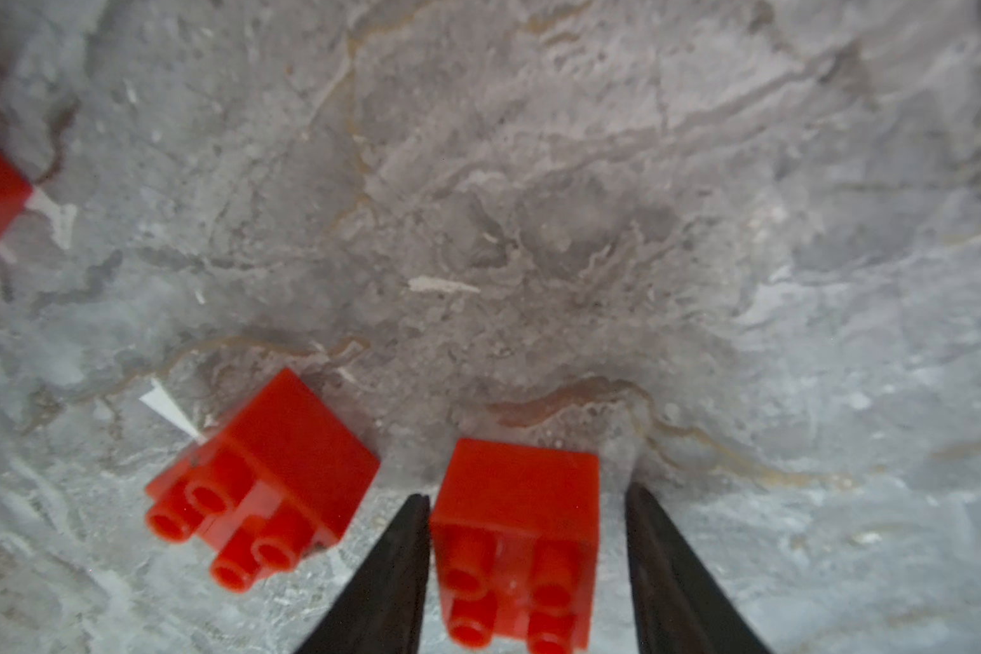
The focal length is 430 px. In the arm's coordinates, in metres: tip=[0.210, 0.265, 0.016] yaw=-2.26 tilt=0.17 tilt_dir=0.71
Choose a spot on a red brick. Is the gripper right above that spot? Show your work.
Red brick: pixel (514, 533)
Going straight down, the gripper lands at: (536, 517)
Offset right in the picture ≈ -0.002 m
Offset up in the picture ≈ 0.014 m (measured parallel to the ground, though from here the point appears below the landing spot)
Picture right, in the arm's axes = (cos(yaw), sin(yaw)) = (cos(-2.26), sin(-2.26)) = (-0.636, -0.772)
Picture up, in the arm's axes = (-sin(yaw), cos(yaw)) = (0.772, -0.636)
Move = offset right × picture right + offset up × picture up = -0.002 × (-0.636, -0.772) + 0.014 × (0.772, -0.636) = (0.012, -0.007) m
Target = tip + move = (0.210, 0.265) + (0.012, -0.007) = (0.222, 0.258) m
Length of the move = √(0.012² + (-0.007)²) = 0.014 m
Lined up (within 0.02 m)? 0.014 < 0.02, so yes
